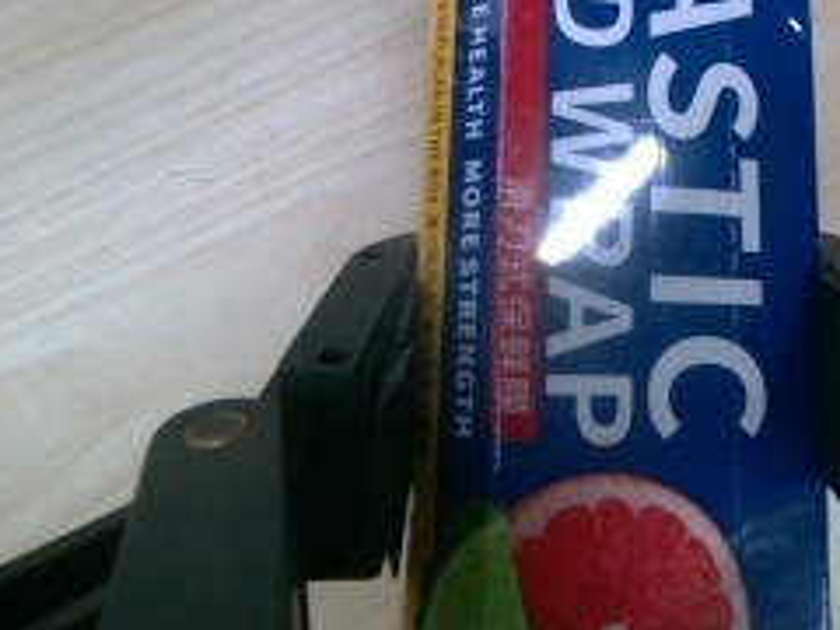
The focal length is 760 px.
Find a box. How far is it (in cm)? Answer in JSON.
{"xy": [621, 512], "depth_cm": 8.2}
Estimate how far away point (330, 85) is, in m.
0.190
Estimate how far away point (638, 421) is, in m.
0.085
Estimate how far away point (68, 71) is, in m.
0.178
